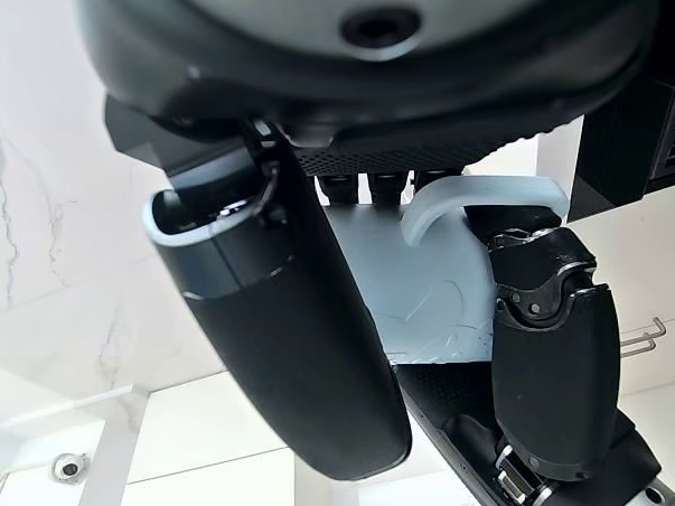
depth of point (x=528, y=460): 5.4 inches.
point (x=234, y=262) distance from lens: 2.4 inches.
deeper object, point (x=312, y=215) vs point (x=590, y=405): Point (x=590, y=405).
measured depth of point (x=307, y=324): 2.7 inches.
